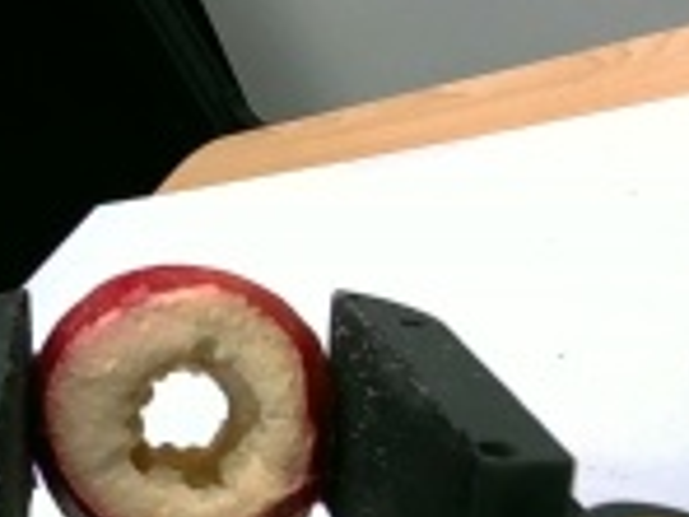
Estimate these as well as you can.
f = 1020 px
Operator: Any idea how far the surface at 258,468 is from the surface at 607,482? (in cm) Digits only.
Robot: 20.3
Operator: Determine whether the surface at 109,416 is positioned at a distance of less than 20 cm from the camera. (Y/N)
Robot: Y
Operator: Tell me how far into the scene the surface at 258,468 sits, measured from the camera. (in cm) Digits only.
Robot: 8.4
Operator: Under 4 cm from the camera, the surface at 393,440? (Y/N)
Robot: N
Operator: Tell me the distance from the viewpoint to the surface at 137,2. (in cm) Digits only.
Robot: 134.9
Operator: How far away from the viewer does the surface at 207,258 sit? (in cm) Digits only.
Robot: 49.0
